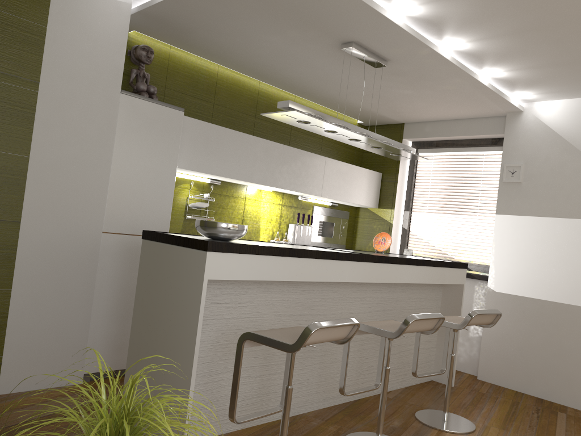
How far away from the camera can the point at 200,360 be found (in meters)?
2.81

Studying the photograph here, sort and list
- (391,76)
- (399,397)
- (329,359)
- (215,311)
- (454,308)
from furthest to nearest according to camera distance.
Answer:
(454,308) → (391,76) → (399,397) → (329,359) → (215,311)

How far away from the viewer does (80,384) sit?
3.49 metres

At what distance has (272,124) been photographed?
17.2ft

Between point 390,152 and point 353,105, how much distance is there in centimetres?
142

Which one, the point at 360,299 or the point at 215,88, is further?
the point at 215,88

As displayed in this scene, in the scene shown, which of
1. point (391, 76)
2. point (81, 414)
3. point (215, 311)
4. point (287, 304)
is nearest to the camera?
point (81, 414)

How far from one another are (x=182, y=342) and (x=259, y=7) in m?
2.17

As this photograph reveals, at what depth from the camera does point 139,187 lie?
12.2 feet

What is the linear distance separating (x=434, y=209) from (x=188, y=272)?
3.90m

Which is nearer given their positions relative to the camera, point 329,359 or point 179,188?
point 329,359

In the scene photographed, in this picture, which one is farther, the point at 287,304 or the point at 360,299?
the point at 360,299

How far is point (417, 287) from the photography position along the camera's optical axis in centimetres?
443

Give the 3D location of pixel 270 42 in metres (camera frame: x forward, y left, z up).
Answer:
(3.90, 0.15, 1.36)

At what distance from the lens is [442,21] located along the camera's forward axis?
3378mm

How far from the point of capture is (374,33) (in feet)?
11.5

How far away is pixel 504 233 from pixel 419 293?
1.19 m

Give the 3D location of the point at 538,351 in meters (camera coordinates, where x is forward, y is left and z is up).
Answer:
(4.61, -2.27, -1.22)

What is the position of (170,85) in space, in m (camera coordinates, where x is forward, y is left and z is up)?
(4.37, 1.04, 1.15)

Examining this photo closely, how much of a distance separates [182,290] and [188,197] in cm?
203

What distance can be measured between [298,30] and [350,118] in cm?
264

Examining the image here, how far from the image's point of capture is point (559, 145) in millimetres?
4667

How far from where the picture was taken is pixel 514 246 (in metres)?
4.86
